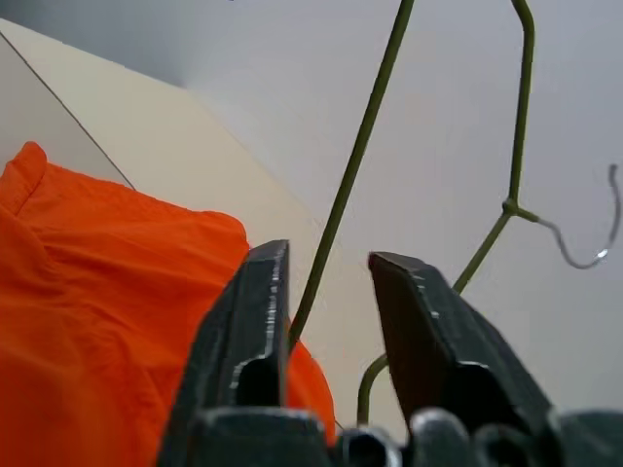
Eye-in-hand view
Which sits in front relative to the camera, the spot at pixel (565, 20) or the spot at pixel (49, 220)? spot at pixel (49, 220)
distance from camera to the spot at pixel (54, 375), in millimetres? Leave out the unit. 183
Which of the spot at pixel (40, 138) and the spot at pixel (188, 310) is at the greater distance from the camera? spot at pixel (40, 138)
Give the depth of the spot at pixel (71, 177) relative to the camera. (Unit: millimetres) Leave out the unit. 319
Depth reading at the spot at pixel (143, 354), in millimetres? Leave out the unit. 218
